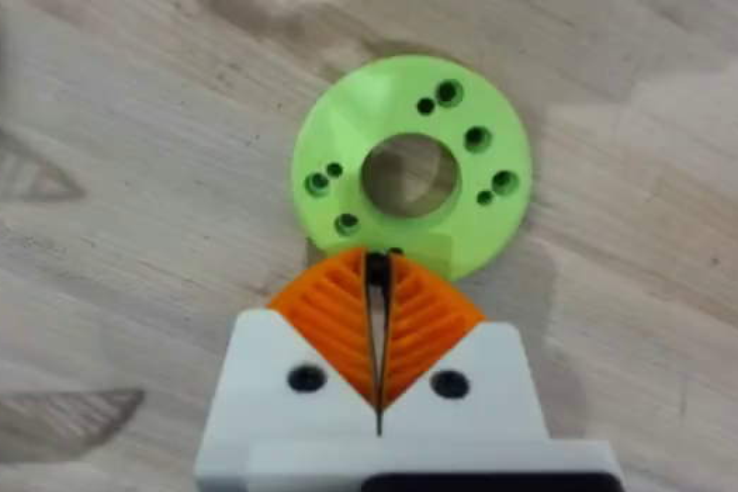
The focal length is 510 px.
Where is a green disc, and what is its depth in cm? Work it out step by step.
Location: (409, 93)
Endpoints: (298, 138), (530, 186)
Size in pixels = √((530 - 298)² + (186 - 138)²) = 237 px
True size ≈ 8.9 cm
Depth = focal length × true size / size in pixels = 510 × 8.9 / 237 = 19.2 cm
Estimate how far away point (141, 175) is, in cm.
21.7
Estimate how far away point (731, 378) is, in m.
0.24
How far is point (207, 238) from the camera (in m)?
0.23
